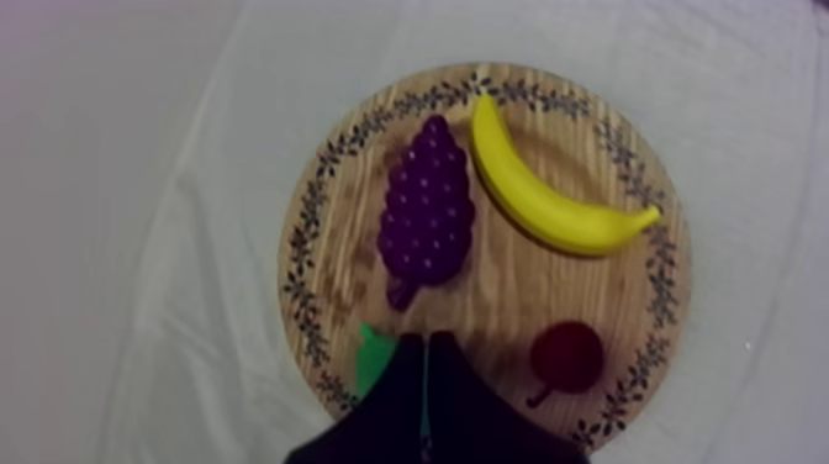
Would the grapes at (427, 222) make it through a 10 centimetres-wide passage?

yes

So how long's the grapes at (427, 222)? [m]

0.132 metres

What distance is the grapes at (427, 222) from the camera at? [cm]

33.6 centimetres

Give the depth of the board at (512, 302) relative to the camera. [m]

0.350 metres

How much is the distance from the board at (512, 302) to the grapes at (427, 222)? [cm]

8.8 centimetres

